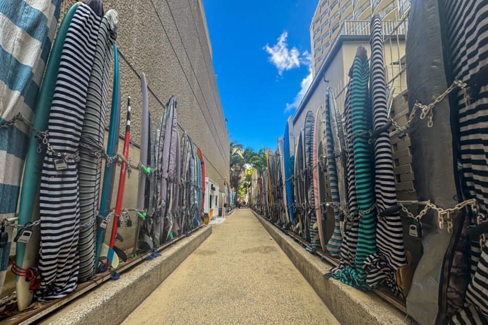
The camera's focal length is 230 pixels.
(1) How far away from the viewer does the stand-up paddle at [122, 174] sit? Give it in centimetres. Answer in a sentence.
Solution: Measured from the camera, the stand-up paddle at [122, 174] is 299.0 cm away.
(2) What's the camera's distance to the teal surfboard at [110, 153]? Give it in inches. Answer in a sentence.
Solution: The depth of the teal surfboard at [110, 153] is 108.0 in.
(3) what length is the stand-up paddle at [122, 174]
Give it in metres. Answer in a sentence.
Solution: The maximum extent of the stand-up paddle at [122, 174] is roughly 2.107 m.
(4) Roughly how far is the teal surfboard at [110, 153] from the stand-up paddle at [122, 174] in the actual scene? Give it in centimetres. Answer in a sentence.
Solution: The distance from the teal surfboard at [110, 153] to the stand-up paddle at [122, 174] is 36.9 cm.
